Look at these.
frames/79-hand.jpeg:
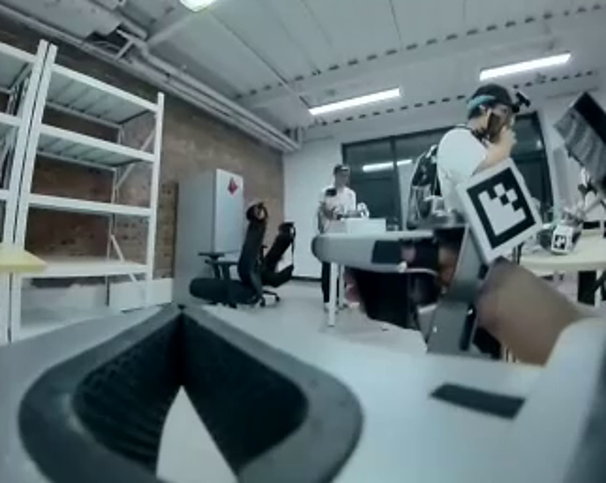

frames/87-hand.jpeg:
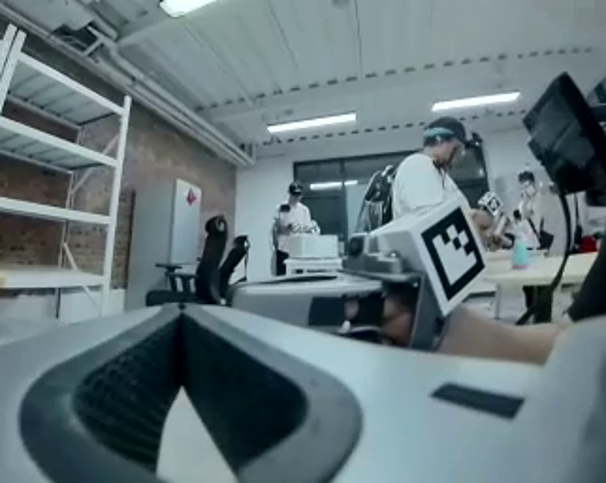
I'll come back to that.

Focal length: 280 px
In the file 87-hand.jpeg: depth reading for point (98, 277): 1.55 metres.
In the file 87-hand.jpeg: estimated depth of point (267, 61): 2.66 metres.
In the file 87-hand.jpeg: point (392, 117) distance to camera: 4.43 metres.
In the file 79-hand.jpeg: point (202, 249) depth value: 2.68 metres.
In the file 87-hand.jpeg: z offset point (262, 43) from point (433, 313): 2.16 metres.
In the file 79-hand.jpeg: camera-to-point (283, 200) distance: 5.45 metres.
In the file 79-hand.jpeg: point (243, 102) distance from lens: 3.67 metres.
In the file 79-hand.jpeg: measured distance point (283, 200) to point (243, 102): 2.17 metres.
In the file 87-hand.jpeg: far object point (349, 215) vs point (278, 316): Point (349, 215).
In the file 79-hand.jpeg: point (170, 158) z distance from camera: 2.74 metres.
